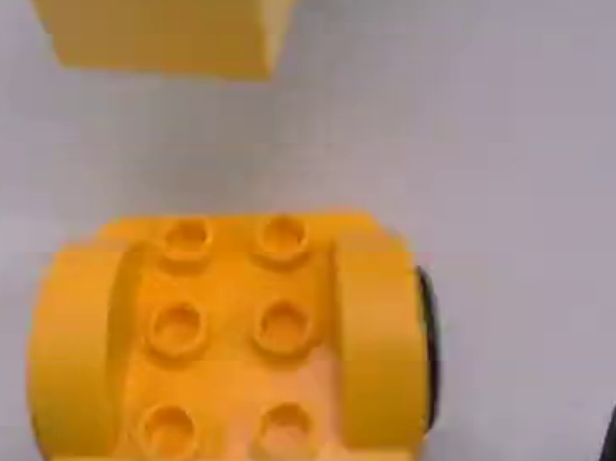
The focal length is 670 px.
So which is further, the spot at (41, 172) or the spot at (67, 366)?
Answer:
The spot at (41, 172)
So which is further, the spot at (359, 366) or the spot at (511, 130)?
Answer:
The spot at (511, 130)
So which is further, the spot at (570, 56) or the spot at (555, 218)?
Answer:
The spot at (570, 56)
Estimate the camera's range to the spot at (126, 187). Answer in cm.
Answer:
Around 15 cm
